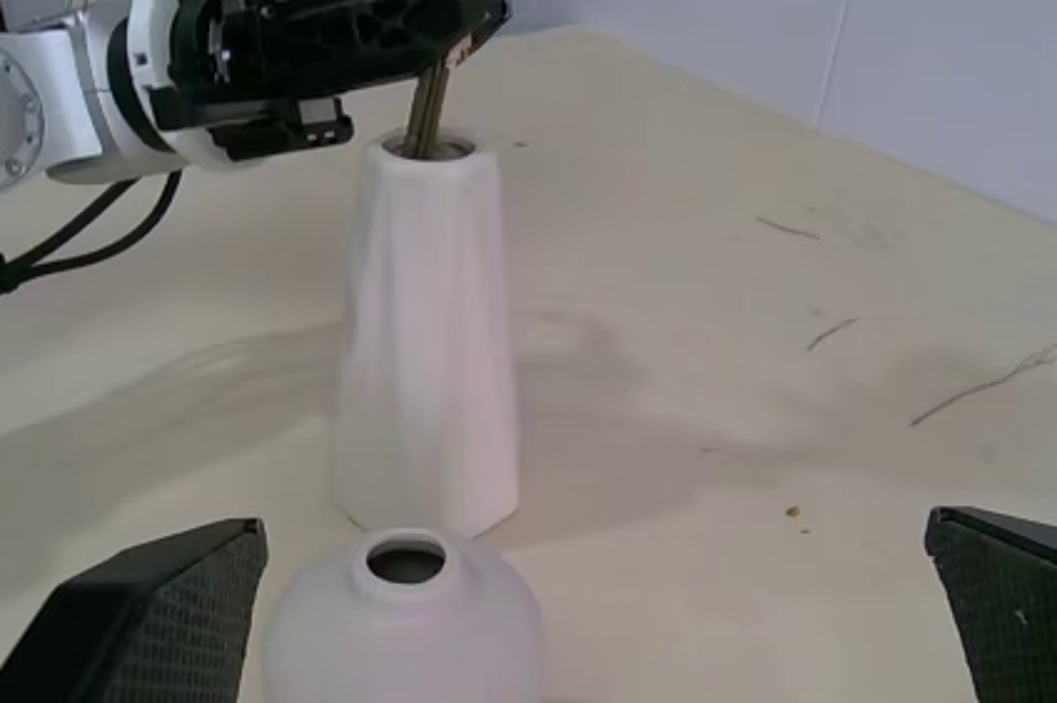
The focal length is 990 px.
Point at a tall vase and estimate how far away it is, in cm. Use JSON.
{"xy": [427, 412], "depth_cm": 35.1}
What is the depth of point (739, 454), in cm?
44.5
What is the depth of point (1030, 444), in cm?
47.1
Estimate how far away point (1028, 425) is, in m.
0.485
